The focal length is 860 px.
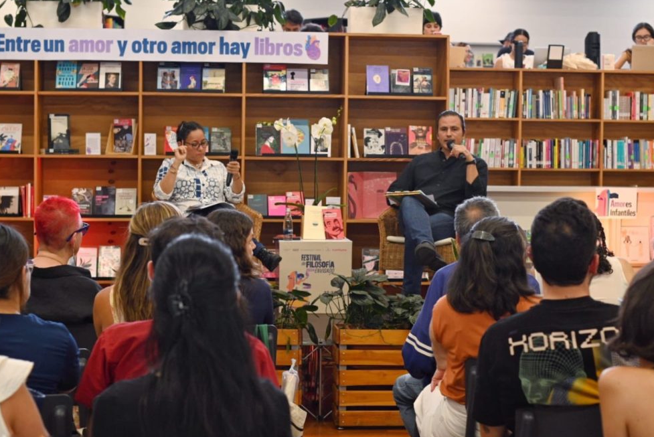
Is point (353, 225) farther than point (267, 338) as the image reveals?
Yes

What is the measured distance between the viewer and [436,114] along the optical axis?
6.77 meters

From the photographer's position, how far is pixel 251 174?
6.74 metres

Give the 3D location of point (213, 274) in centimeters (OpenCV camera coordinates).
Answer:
(-19, 9, 141)

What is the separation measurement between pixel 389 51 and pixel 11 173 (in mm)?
3104

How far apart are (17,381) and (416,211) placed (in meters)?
4.10

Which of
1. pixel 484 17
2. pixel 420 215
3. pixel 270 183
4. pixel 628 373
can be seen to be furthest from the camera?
pixel 484 17

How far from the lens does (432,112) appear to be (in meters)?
6.78

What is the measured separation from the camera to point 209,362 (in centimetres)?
139

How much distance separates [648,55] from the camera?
779 centimetres

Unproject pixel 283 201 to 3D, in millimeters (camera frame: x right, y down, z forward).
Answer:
(-336, -134, 6628)

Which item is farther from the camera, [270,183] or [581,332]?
[270,183]

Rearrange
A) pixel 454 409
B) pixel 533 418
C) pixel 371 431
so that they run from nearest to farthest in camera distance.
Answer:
1. pixel 533 418
2. pixel 454 409
3. pixel 371 431

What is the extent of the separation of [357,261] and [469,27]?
15.4 ft

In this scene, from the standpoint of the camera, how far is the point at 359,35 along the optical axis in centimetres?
651

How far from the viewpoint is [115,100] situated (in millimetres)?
6678

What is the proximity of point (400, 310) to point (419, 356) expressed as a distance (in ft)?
4.92

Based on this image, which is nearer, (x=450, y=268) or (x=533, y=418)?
(x=533, y=418)

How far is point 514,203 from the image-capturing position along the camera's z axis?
23.1 ft

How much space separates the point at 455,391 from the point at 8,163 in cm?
510

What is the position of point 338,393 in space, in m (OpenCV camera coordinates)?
(0.06, 0.88, 4.31)

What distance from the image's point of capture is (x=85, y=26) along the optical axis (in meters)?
6.28

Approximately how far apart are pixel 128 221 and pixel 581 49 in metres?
6.36
